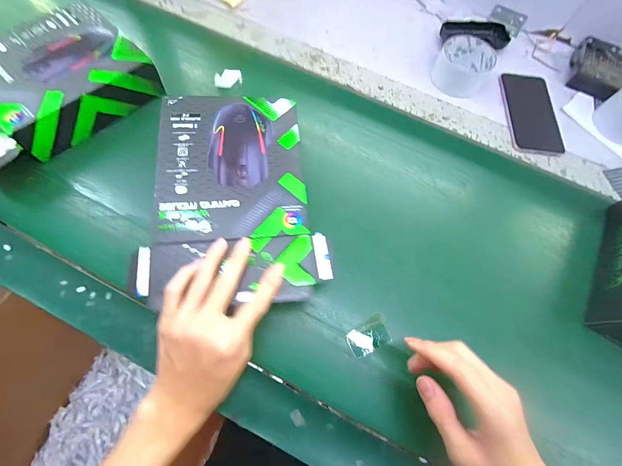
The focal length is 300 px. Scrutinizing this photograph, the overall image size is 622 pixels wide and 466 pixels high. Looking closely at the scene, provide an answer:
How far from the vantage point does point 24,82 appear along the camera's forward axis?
35.5 cm

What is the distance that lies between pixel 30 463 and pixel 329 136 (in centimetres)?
107.9

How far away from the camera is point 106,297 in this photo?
322 millimetres

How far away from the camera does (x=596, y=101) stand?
0.47 meters

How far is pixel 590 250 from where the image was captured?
15.14 inches

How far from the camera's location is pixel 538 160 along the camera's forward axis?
428 millimetres

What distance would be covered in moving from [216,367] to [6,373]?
657mm

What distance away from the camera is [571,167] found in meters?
0.43

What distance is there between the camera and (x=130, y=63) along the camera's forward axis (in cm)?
38.0

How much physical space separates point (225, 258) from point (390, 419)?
24.7 cm

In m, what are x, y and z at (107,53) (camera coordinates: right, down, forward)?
(-0.259, -0.228, 0.380)

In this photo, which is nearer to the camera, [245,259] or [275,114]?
[245,259]

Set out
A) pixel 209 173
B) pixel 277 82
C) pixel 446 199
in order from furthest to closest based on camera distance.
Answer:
pixel 277 82
pixel 446 199
pixel 209 173

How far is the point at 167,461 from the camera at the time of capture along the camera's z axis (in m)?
0.26

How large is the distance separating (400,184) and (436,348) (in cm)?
23.0

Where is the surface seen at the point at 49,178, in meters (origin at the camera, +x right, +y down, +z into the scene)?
(-0.331, -0.070, 0.378)

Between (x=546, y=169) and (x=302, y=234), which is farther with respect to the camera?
(x=546, y=169)

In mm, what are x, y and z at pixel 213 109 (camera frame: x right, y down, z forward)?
(-114, -145, 350)

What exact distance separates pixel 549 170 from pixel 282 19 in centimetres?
48.1

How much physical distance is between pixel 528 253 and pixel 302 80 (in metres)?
0.40

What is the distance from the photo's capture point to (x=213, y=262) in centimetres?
28.8

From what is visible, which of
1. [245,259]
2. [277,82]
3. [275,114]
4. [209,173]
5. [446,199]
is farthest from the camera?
[277,82]
